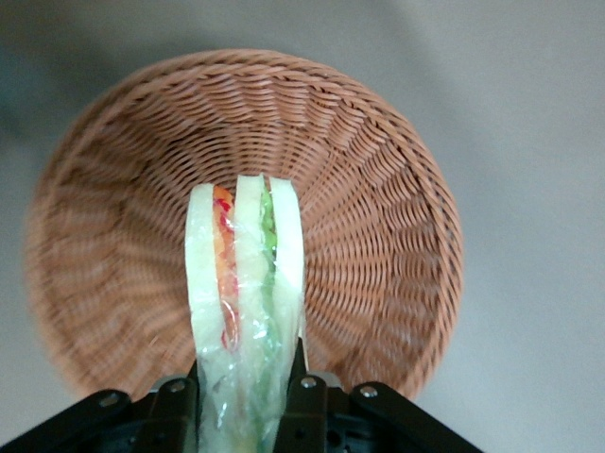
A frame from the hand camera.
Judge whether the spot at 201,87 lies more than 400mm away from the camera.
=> nope
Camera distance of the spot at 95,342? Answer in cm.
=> Its depth is about 26.8cm.
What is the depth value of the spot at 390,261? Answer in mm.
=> 289mm or so.
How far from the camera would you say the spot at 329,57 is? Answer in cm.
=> Roughly 27.5cm from the viewpoint.
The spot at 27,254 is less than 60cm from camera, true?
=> yep
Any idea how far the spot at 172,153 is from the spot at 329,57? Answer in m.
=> Straight line: 0.137m.
